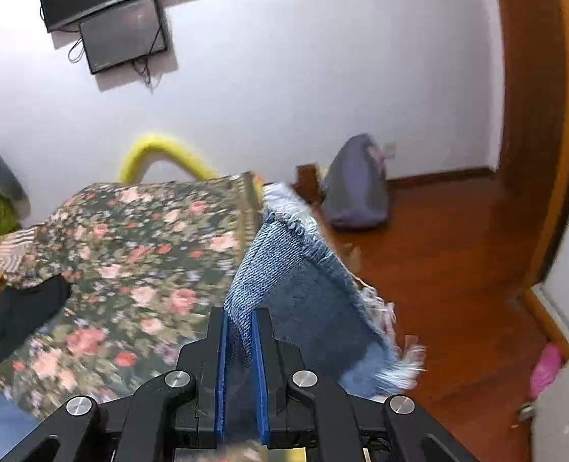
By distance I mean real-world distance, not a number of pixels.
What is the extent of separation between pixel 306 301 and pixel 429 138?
1.959m

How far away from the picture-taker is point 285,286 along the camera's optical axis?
0.137 metres

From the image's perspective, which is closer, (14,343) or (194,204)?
(14,343)

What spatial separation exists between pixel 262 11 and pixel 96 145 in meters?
1.104

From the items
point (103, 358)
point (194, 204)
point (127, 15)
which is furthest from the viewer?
point (127, 15)

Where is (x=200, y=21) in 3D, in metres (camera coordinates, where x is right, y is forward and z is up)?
(-0.357, 1.214, 1.001)

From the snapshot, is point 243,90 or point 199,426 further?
point 243,90

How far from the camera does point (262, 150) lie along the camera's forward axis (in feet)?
5.370

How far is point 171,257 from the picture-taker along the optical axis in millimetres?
603

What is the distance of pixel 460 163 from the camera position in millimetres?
1904

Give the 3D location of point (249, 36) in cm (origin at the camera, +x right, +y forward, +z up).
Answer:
(-13.6, 130.2, 93.5)

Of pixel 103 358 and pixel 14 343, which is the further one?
pixel 14 343

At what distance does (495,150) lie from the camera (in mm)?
1792

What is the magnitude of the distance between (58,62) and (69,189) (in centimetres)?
74.7

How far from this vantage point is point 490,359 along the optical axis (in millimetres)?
878

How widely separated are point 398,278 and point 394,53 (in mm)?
1180

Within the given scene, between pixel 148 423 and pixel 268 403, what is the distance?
0.031m

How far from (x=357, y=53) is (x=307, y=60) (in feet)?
0.901

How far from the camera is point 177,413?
0.066 meters

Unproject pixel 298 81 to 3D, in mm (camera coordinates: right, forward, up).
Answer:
(89, 1468, 755)

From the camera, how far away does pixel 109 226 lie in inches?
28.52

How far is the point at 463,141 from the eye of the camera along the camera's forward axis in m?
1.816

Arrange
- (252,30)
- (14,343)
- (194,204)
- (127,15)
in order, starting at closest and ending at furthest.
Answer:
(14,343)
(194,204)
(127,15)
(252,30)
